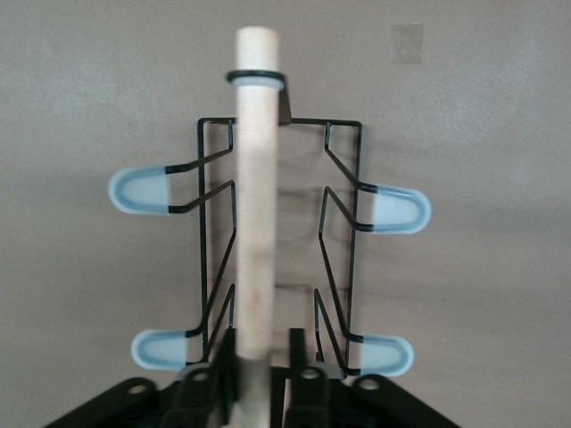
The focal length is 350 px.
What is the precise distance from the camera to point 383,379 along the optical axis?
0.110m

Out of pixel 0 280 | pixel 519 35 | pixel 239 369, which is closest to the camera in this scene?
pixel 239 369

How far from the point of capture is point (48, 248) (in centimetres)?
31.9

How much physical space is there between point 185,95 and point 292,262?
16.7cm

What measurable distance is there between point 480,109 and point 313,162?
13.8 centimetres

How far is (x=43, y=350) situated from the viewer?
34.1 centimetres

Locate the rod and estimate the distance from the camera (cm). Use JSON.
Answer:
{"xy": [254, 178], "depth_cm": 10.1}

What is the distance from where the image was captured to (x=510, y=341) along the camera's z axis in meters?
0.307

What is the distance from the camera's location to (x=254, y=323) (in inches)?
4.36

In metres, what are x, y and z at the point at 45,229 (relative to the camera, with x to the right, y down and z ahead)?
(-0.224, 0.011, 0.315)

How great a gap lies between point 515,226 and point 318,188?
16.8 centimetres

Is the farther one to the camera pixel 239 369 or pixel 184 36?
pixel 184 36

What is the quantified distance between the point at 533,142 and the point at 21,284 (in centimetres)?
47.1

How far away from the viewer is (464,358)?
1.026 feet

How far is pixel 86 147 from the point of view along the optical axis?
0.978ft

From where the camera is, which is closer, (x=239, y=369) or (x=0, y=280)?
(x=239, y=369)

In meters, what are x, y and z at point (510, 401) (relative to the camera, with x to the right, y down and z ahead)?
(0.206, 0.170, 0.317)

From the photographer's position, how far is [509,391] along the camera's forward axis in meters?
0.316
